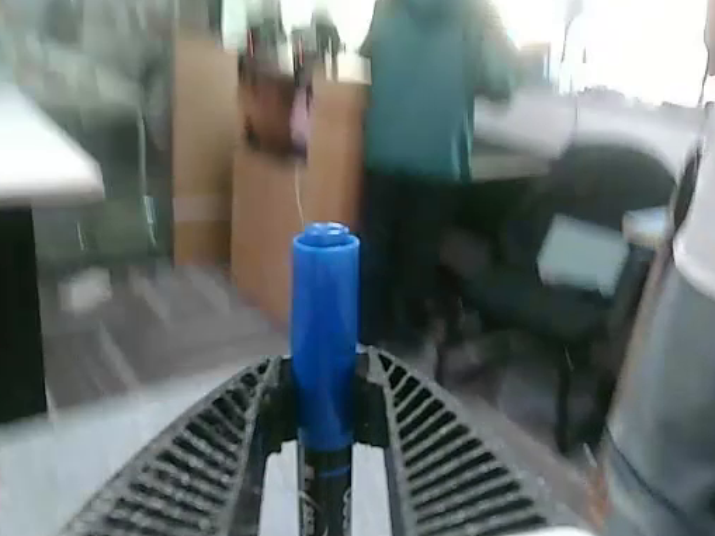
**Question:** Is the camera closer to the point at (328, 392) than to the point at (681, 414)?
**Answer:** yes

**Question:** Is the camera closer to the point at (146, 20) than to the point at (211, 515)?
**Answer:** no

**Question:** Is the camera closer to the point at (48, 467) than to the point at (82, 235)?
**Answer:** yes

**Question:** From this vantage point, how far off is the point at (353, 139)? Measure in millimetres. Digits only.
**Answer:** 1820

**Question:** How far off is the point at (211, 515) from the point at (328, 392)? Measure in millimetres. Digits only.
**Answer:** 43

